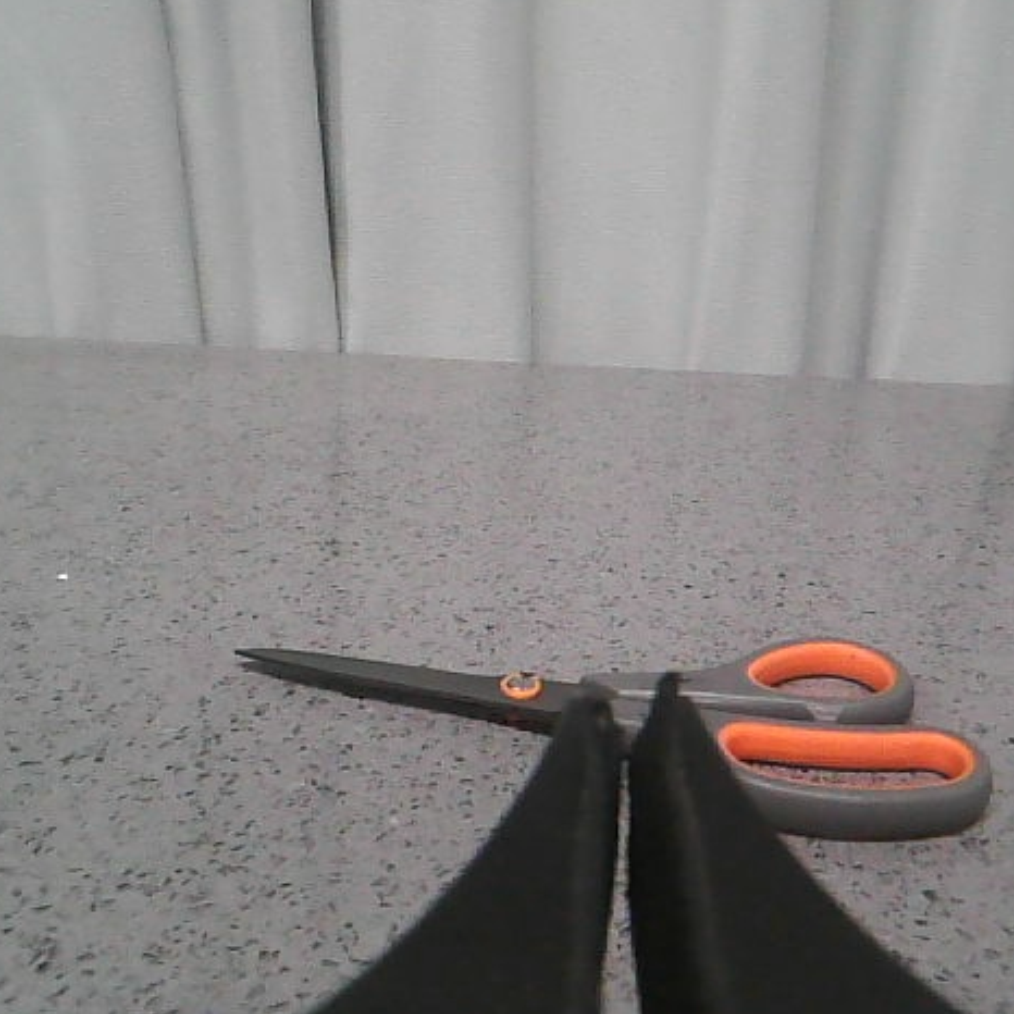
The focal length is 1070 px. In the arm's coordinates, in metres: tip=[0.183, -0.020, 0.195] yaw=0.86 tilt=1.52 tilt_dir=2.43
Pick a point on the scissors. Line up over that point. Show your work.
Scissors: at (788, 745)
Where the gripper would land: below the picture
Offset right in the picture ≈ 0.050 m
Offset up in the picture ≈ 0.130 m
Picture right, in the arm's axes = (cos(yaw), sin(yaw)) = (cos(0.86), sin(0.86)) = (0.652, 0.758)
Picture up, in the arm's axes = (-sin(yaw), cos(yaw)) = (-0.758, 0.652)
Move = offset right · picture right + offset up · picture up = 0.050 · (0.652, 0.758) + 0.130 · (-0.758, 0.652) = (-0.066, 0.123) m
New position = tip + move = (0.183, -0.020) + (-0.066, 0.123) = (0.117, 0.103) m
Distance to move = √((-0.066)² + 0.123²) = 0.140 m
Lined up already (within 0.02 m)? 0.140 ≥ 0.02, so no
